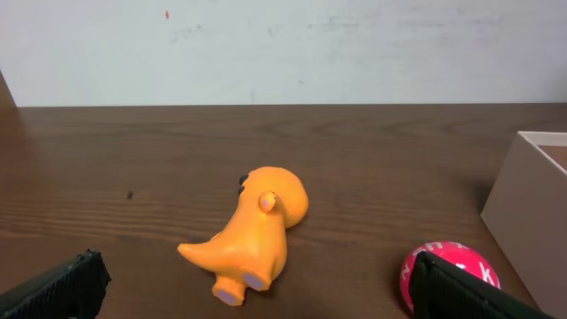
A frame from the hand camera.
Input: The ball is to the right of the end effector, true? Reply YES or NO.
Output: YES
Input: Ignoring left-right and up-down, how far ahead of the fingers along the approach axis is the dinosaur in cm?
Output: Roughly 13.1 cm ahead of the tips.
Input: Along the viewing direction, how far away is the ball in cm?
Output: Looks like 22.8 cm.
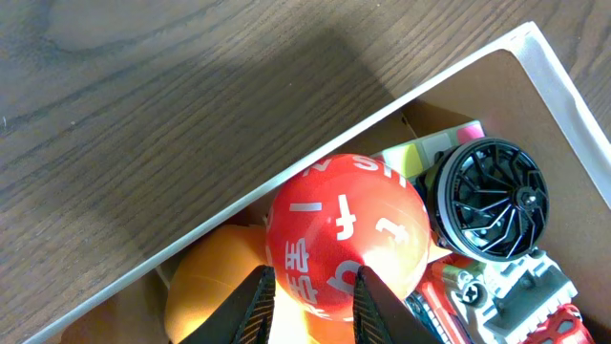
Input: The red ball located at (348, 240) is to the right of the end effector, true? Reply YES or NO.
Output: YES
Input: Ignoring left-right and up-down, how far ahead of the fingers along the approach axis is the red ball located at (348, 240) in cm?
Output: Roughly 0.6 cm ahead of the tips.
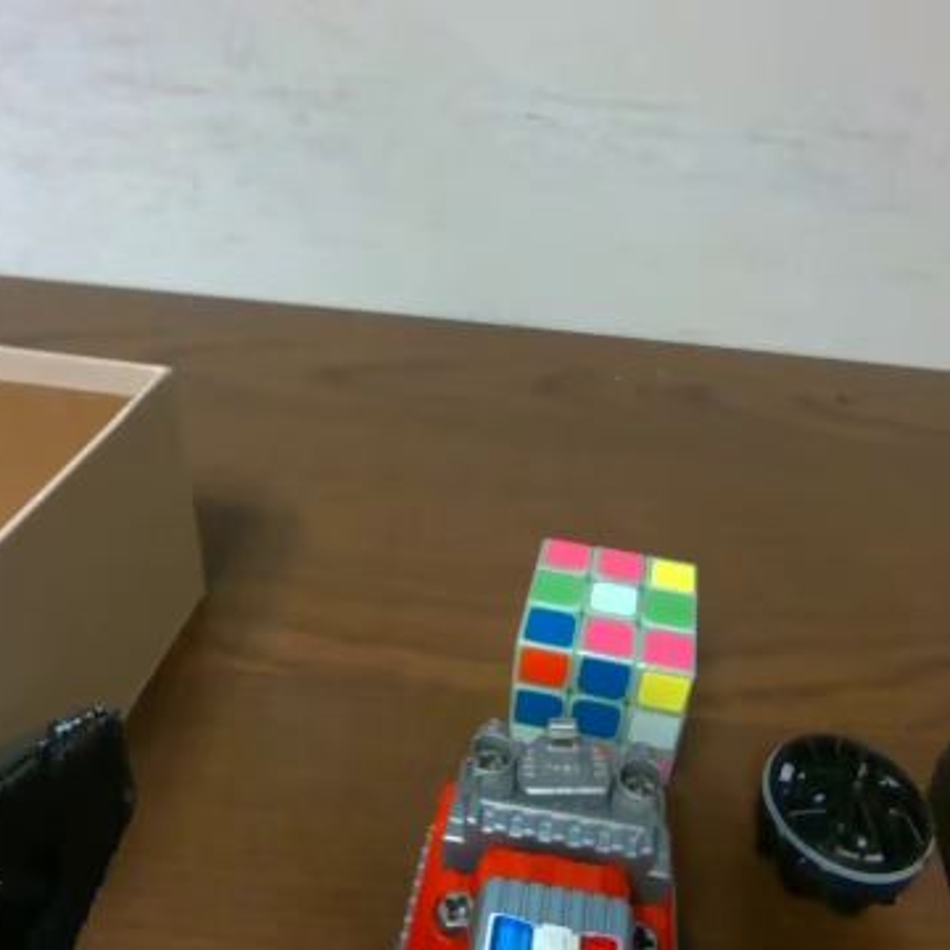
Input: Ignoring left-right and up-down, how far ahead of the fingers along the approach axis is the red truck located at (552, 858) in cm?
Output: Roughly 6.7 cm ahead of the tips.
